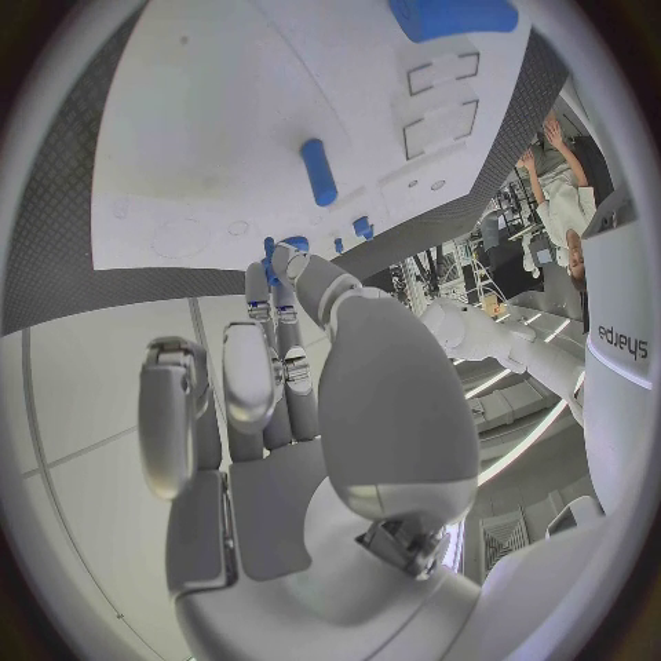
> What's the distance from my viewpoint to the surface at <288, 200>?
approx. 173 mm
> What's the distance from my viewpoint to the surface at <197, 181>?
approx. 105 mm
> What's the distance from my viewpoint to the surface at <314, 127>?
approx. 102 mm
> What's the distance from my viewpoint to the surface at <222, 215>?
approx. 153 mm
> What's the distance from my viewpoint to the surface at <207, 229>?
approx. 160 mm
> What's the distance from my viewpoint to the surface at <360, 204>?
approx. 215 mm
